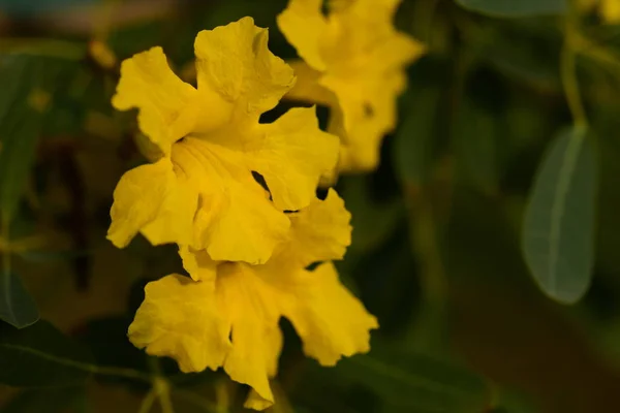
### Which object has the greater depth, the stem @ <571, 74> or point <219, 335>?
The stem @ <571, 74>

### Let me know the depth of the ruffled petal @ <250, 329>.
33.5 centimeters

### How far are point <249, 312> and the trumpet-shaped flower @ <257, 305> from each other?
0.4 centimeters

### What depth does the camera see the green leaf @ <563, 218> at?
40.6 centimeters

